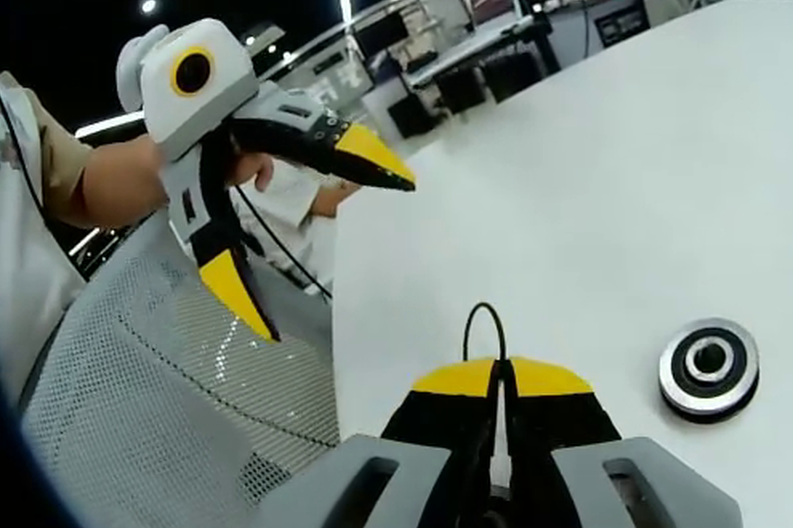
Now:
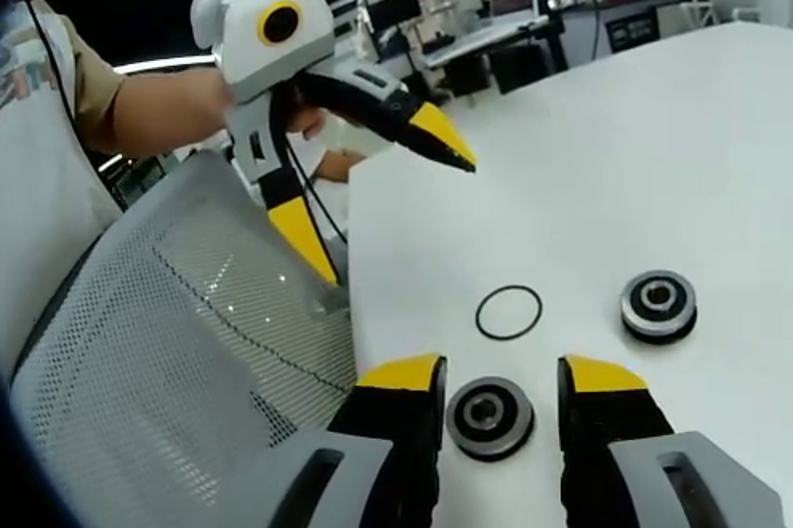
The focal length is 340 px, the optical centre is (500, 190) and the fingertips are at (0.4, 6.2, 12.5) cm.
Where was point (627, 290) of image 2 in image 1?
[666, 353]
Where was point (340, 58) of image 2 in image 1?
[265, 96]
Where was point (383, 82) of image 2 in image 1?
[307, 112]
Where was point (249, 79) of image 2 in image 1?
[175, 135]
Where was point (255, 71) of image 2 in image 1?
[180, 125]
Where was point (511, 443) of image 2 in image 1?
out of view
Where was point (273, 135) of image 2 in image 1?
[203, 190]
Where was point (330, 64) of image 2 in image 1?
[255, 105]
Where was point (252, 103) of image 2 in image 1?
[183, 159]
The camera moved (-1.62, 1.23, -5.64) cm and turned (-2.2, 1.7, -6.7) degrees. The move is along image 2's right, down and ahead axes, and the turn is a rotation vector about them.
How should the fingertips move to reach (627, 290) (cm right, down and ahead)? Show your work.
Same point in image 1: (666, 353)
Lens distortion: too large to triangulate
Estimated depth ≈ 17.3 cm
Right of the camera ≈ 7.0 cm
Down from the camera ≈ 5.5 cm
Offset = (right, down, depth) − fingertips = (7.0, 5.5, 17.3) − (0.4, 6.2, 12.5) = (6.6, -0.7, 4.8) cm
Between the fingers? no
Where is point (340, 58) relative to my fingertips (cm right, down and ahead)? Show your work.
Same point in image 1: (265, 96)
Lens distortion: too large to triangulate
Estimated depth ≈ 19.7 cm
Right of the camera ≈ -10.7 cm
Down from the camera ≈ -8.9 cm
Offset = (right, down, depth) − fingertips = (-10.7, -8.9, 19.7) − (0.4, 6.2, 12.5) = (-11.1, -15.1, 7.2) cm
Between the fingers? no
